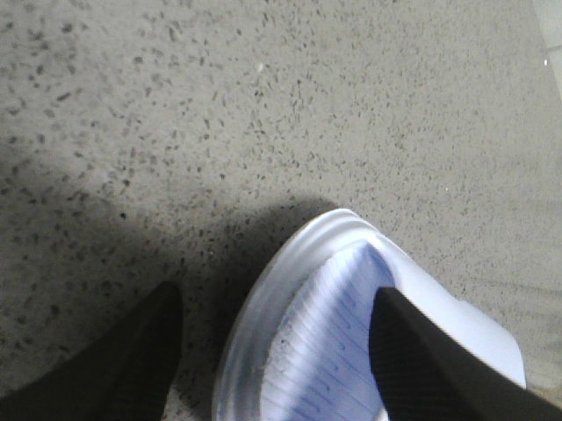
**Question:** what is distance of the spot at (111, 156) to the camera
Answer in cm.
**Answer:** Around 11.7 cm.

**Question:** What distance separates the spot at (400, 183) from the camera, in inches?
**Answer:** Around 8.7 in.

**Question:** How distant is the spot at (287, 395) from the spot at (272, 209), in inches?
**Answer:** Around 2.4 in.

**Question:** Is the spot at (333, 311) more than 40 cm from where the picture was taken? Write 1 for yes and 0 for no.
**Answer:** 0

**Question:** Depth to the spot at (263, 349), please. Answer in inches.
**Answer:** Around 4.7 in.

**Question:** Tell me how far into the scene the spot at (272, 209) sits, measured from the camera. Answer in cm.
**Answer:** Around 15.9 cm.

